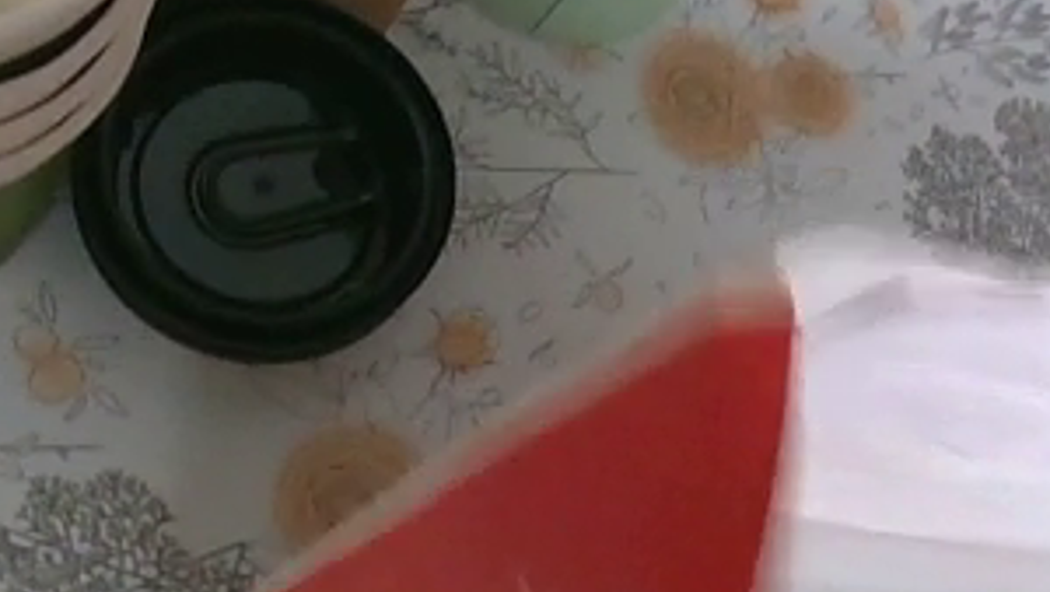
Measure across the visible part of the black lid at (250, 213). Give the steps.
Physical size ≈ 9.2 cm
Edges: (179, 342), (358, 21)
Size in pixels = √((358 - 179)² + (342 - 21)²) = 368 px
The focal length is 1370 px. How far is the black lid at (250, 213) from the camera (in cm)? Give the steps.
Depth = focal length × physical size / size in pixels = 1370 × 9.2 / 368 = 34.2 cm
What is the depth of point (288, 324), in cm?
32.3
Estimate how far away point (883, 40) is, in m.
0.473
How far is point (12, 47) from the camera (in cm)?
18.8
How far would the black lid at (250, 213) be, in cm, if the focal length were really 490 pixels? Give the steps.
Depth = focal length × physical size / size in pixels = 490 × 9.2 / 368 = 12.2 cm
